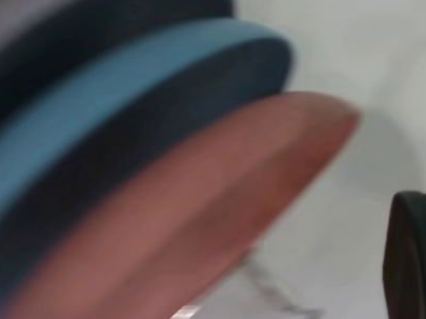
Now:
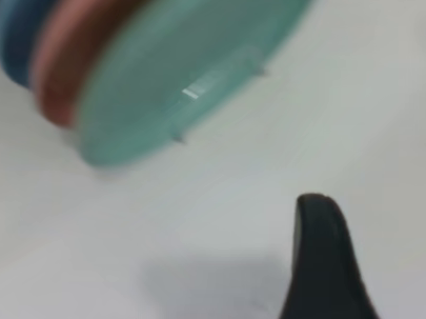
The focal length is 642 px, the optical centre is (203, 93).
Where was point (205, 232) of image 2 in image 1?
out of view
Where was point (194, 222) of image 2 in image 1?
out of view
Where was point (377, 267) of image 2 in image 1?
out of view
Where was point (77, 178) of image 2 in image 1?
out of view
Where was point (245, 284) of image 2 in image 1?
out of view
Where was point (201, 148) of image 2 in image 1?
out of view
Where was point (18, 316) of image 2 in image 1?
out of view
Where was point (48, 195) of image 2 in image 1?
out of view
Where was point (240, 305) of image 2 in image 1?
out of view
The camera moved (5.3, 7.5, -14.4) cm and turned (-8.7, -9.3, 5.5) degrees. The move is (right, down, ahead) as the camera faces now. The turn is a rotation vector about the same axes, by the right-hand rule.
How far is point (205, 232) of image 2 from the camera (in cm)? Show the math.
Match in image 1: out of view, so can't triangulate
Depth by eye ≈ 48.1 cm
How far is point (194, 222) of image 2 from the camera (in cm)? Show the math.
Match in image 1: out of view, so can't triangulate
Depth by eye ≈ 48.3 cm
